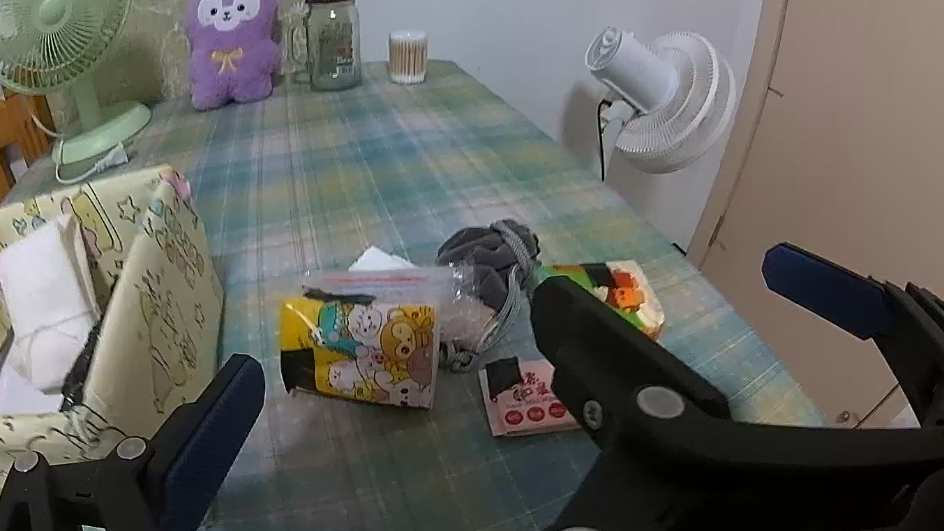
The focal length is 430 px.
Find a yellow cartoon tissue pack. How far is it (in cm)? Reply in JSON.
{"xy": [360, 336], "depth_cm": 18.5}
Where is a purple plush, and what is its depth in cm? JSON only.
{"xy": [228, 21], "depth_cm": 48.2}
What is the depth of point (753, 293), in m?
1.025
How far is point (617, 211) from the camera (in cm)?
34.3
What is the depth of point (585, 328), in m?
0.079
